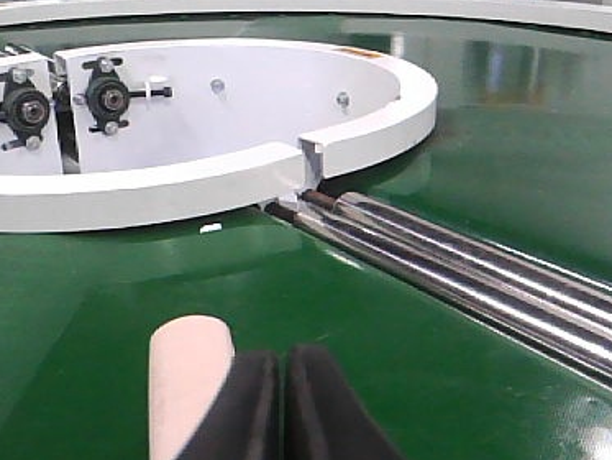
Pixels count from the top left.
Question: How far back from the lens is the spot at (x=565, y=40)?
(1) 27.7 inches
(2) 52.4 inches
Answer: 2

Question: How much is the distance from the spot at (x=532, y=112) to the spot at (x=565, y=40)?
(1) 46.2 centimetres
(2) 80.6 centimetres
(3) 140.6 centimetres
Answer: 1

